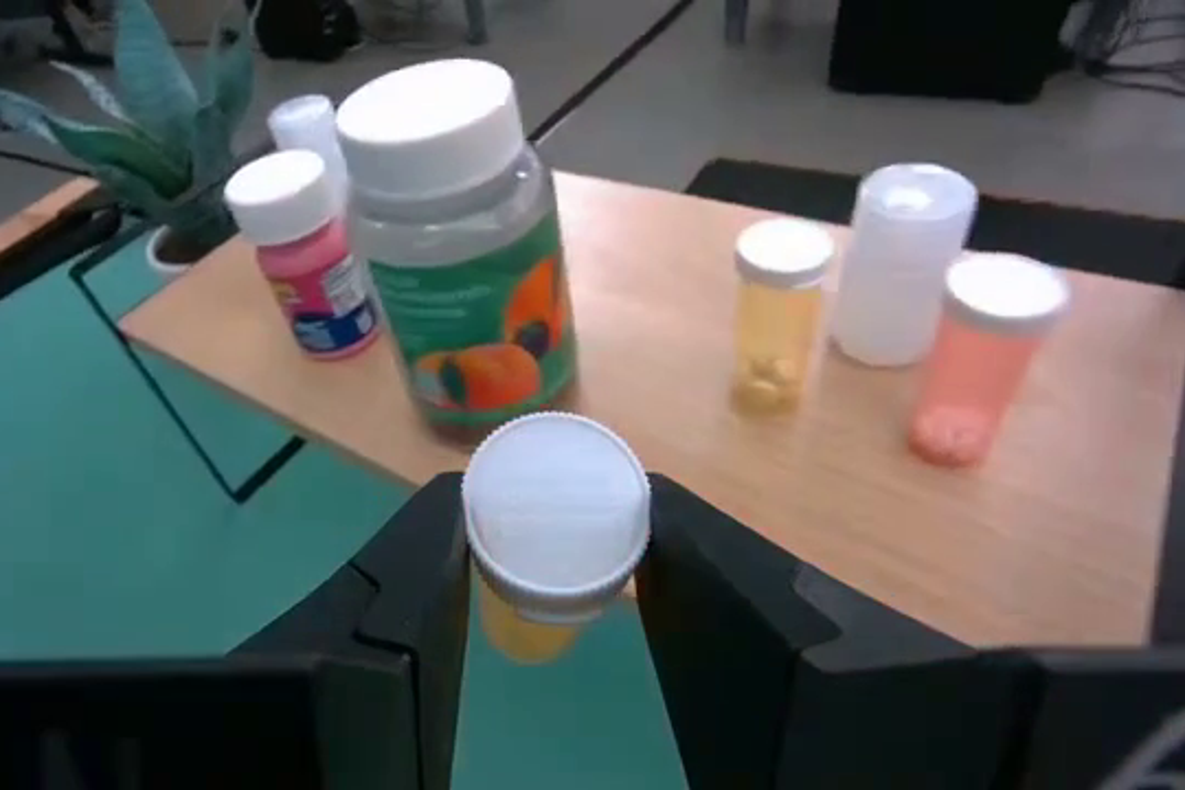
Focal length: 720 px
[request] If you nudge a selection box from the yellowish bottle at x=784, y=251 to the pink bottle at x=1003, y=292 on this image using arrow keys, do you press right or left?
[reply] right
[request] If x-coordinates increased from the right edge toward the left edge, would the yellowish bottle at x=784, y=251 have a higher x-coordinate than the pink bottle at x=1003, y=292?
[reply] yes
